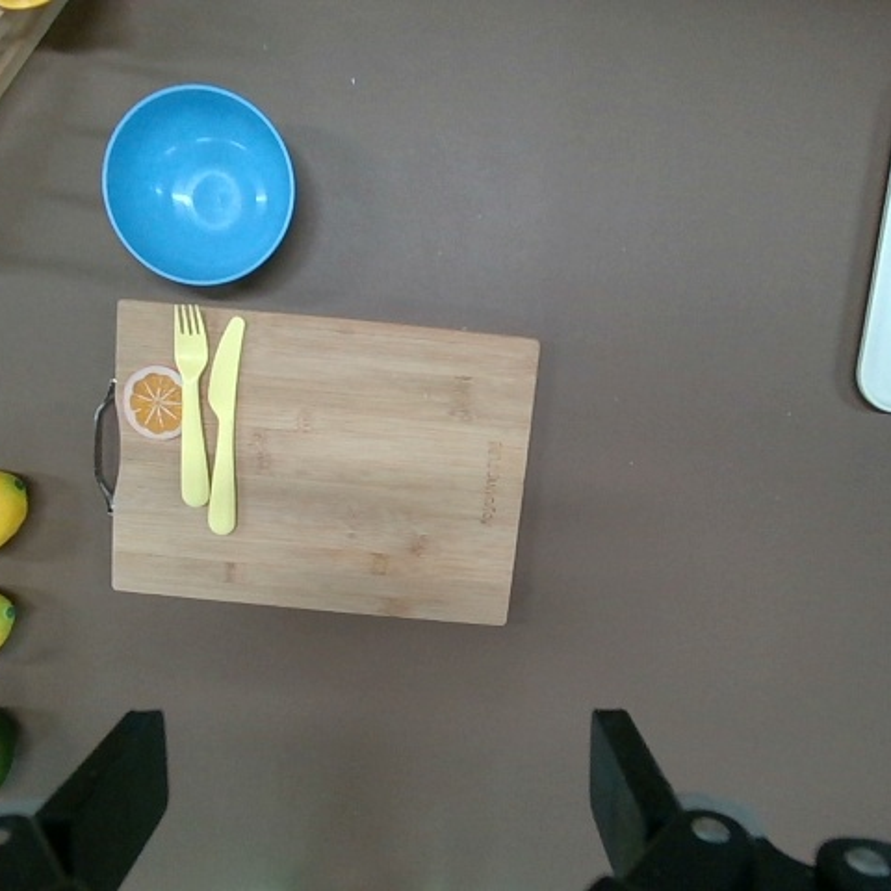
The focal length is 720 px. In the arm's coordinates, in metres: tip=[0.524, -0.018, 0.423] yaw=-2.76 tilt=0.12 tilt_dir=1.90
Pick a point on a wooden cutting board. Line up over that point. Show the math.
Wooden cutting board: at (385, 435)
Spot straight below the gripper: (415, 425)
Error right in the image ≈ -0.025 m
Error up in the image ≈ -0.007 m
Image right, in the arm's axes = (cos(yaw), sin(yaw)) = (cos(-2.76), sin(-2.76)) = (-0.928, -0.372)
Image up, in the arm's axes = (-sin(yaw), cos(yaw)) = (0.372, -0.928)
Move = error right × image right + error up × image up = -0.025 × (-0.928, -0.372) + (-0.007) × (0.372, -0.928) = (0.021, 0.016) m
New position = tip + move = (0.524, -0.018) + (0.021, 0.016) = (0.545, -0.002) m
Length of the move = √(0.021² + 0.016²) = 0.026 m
Lined up before moving (within 0.02 m)? 0.026 ≥ 0.02, so no
